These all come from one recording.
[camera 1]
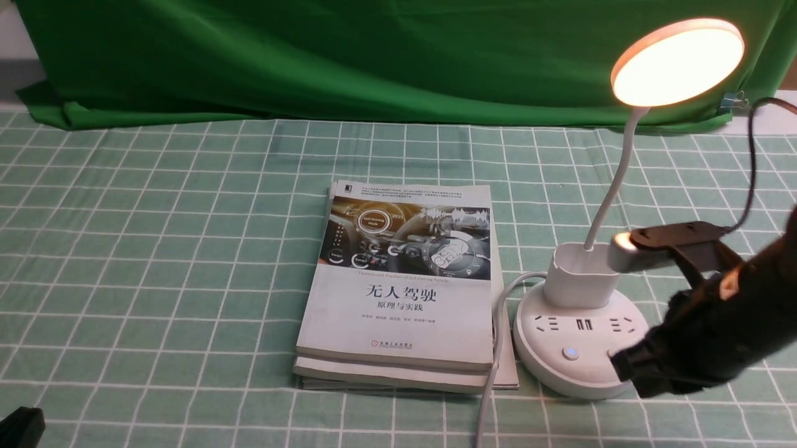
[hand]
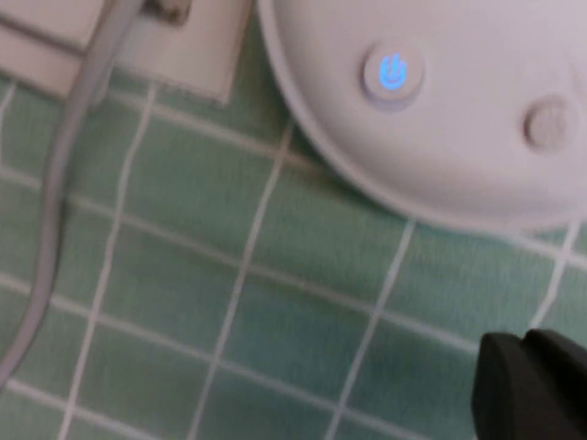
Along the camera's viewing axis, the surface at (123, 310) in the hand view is 8.0 inches out.
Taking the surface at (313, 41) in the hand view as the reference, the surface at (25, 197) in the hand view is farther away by 2.1 inches.
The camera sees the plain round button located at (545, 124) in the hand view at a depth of 5.5 inches.
